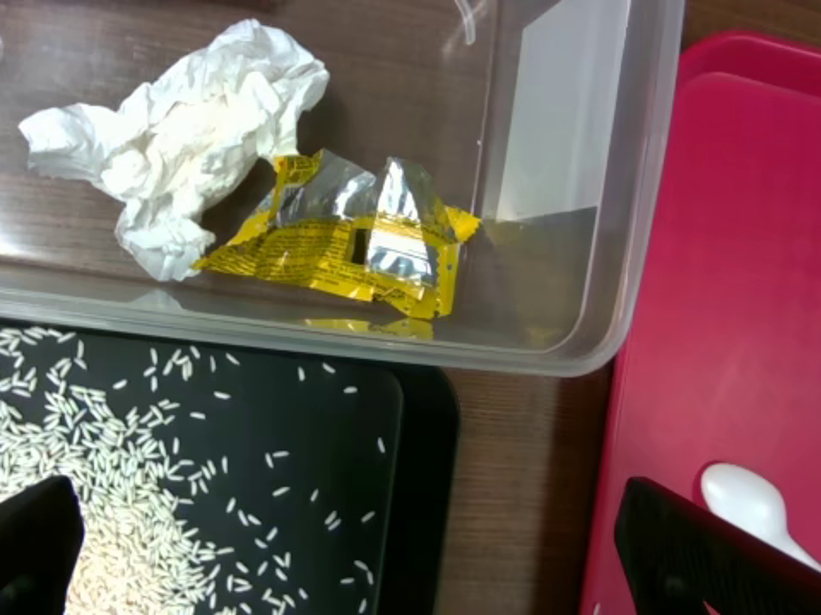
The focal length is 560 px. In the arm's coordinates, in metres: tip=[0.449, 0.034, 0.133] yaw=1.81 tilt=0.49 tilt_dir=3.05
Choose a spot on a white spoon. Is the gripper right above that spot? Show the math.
White spoon: pixel (741, 497)
Going straight down, the gripper lands at: (293, 392)
Offset right in the picture ≈ 0.219 m
Offset up in the picture ≈ -0.055 m
Picture right, in the arm's axes = (cos(yaw), sin(yaw)) = (cos(1.81), sin(1.81)) = (-0.237, 0.972)
Picture up, in the arm's axes = (-sin(yaw), cos(yaw)) = (-0.972, -0.237)
Move = offset right × picture right + offset up × picture up = 0.219 × (-0.237, 0.972) + (-0.055) × (-0.972, -0.237) = (0.002, 0.226) m
Goal = tip + move = (0.449, 0.034) + (0.002, 0.226) = (0.451, 0.260) m
Length of the move = √(0.002² + 0.226²) = 0.226 m
Lined up (within 0.02 m)? 0.226 ≥ 0.02, so no
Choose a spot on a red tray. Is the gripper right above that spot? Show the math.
Red tray: pixel (756, 376)
Going straight down, the gripper lands at: (293, 392)
Offset right in the picture ≈ 0.233 m
Offset up in the picture ≈ 0.003 m
Picture right, in the arm's axes = (cos(yaw), sin(yaw)) = (cos(1.81), sin(1.81)) = (-0.237, 0.972)
Picture up, in the arm's axes = (-sin(yaw), cos(yaw)) = (-0.972, -0.237)
Move = offset right × picture right + offset up × picture up = 0.233 × (-0.237, 0.972) + 0.003 × (-0.972, -0.237) = (-0.058, 0.226) m
Goal = tip + move = (0.449, 0.034) + (-0.058, 0.226) = (0.391, 0.260) m
Length of the move = √((-0.058)² + 0.226²) = 0.233 m
Lined up (within 0.02 m)? 0.233 ≥ 0.02, so no
